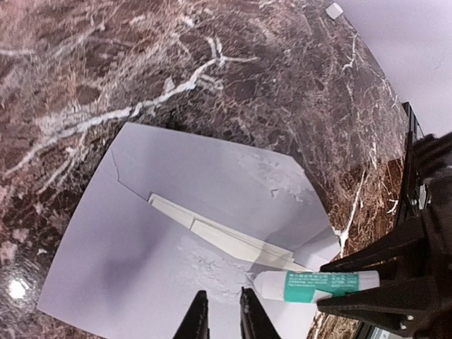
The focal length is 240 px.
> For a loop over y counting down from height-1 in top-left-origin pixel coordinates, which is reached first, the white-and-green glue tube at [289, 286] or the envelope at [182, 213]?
the white-and-green glue tube
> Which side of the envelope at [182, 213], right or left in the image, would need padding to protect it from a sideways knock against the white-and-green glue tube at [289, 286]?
right
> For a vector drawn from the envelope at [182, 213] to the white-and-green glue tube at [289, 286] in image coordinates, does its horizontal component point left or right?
right
